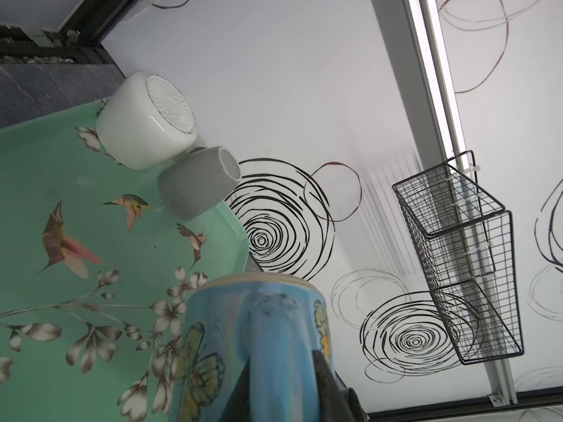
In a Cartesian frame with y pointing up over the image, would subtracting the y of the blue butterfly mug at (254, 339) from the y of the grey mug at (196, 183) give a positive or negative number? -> positive
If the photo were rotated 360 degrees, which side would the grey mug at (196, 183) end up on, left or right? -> left
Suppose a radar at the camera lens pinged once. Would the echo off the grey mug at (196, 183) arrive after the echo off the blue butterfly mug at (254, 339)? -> yes
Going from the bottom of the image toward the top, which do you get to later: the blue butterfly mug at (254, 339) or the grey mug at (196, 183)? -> the grey mug
